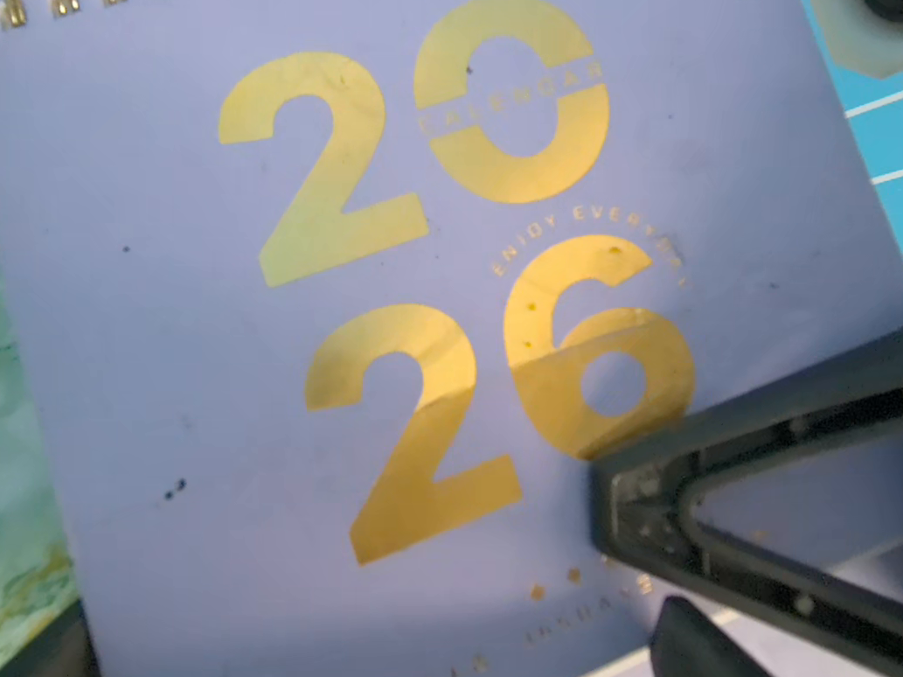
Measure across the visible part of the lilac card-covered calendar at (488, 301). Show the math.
Real span ≈ 14.9 cm
Edge pixels: (43, 425), (873, 195)
Apparent span = sqrt((873 - 43)^2 + (425 - 195)^2) = 861 px
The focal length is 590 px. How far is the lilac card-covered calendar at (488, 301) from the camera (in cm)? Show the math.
Depth = focal length * real span / apparent span = 590 * 14.9 / 861 = 10.2 cm
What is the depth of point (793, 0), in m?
0.11
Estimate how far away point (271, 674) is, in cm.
9.7
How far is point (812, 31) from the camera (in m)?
0.11
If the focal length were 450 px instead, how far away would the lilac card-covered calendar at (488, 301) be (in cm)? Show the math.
Depth = focal length * real span / apparent span = 450 * 14.9 / 861 = 7.8 cm
